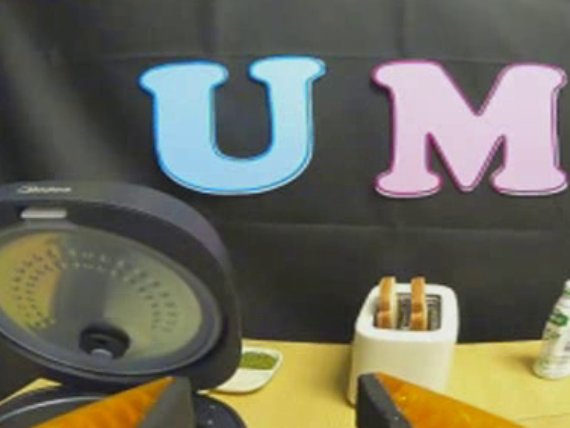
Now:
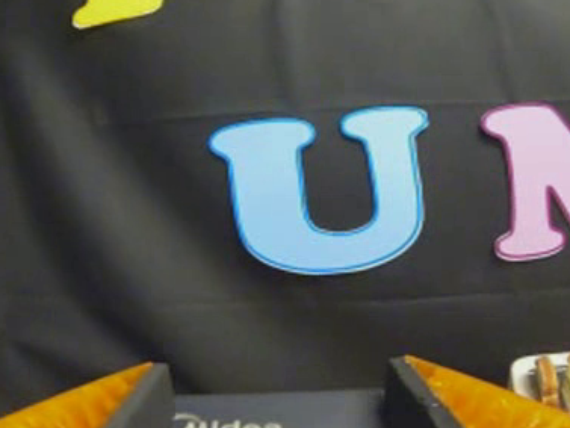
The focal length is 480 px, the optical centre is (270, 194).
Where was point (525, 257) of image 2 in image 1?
[402, 195]
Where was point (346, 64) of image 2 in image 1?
[264, 19]
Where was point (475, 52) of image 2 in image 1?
[379, 14]
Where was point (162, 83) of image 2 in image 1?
[109, 30]
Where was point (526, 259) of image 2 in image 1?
[404, 196]
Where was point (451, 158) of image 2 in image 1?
[343, 103]
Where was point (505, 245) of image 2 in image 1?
[384, 182]
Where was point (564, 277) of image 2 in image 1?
[442, 218]
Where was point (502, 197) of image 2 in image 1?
[385, 139]
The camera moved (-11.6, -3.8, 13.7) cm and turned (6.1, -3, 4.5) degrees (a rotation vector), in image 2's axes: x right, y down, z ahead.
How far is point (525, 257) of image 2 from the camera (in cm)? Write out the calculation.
In image 1: (402, 195)
Lens distortion: too large to triangulate
Estimated depth: about 66.1 cm
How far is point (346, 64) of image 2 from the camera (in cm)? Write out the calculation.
In image 1: (264, 19)
Lens distortion: too large to triangulate
Estimated depth: about 74.6 cm
